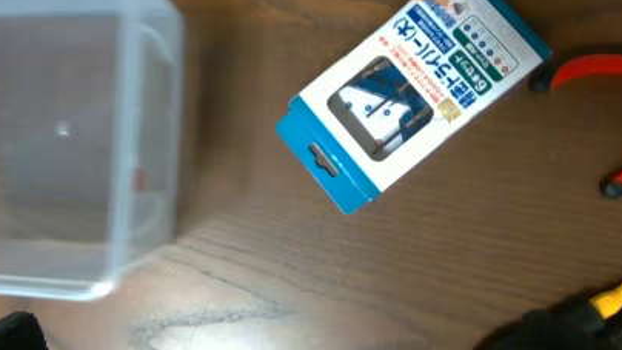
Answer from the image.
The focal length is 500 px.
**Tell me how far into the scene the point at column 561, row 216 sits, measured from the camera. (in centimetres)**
30.3

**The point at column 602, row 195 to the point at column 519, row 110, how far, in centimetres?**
6.7

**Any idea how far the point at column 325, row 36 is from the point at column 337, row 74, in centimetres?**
3.8

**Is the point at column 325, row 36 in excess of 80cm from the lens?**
no

